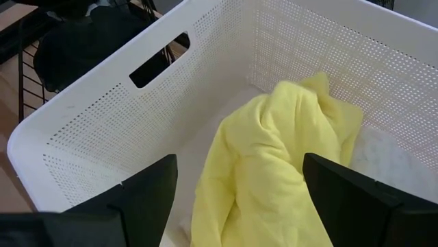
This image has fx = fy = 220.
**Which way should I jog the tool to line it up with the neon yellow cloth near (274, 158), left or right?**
Right.

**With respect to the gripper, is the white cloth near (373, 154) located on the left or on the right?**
Right.

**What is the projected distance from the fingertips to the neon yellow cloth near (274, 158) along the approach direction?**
About 0.089 meters.

